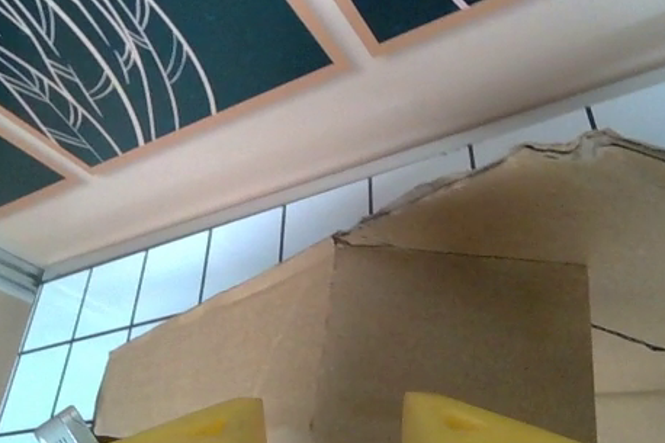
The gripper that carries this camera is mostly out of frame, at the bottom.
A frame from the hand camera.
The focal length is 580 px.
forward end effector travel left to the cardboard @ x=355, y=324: 0.029 meters.
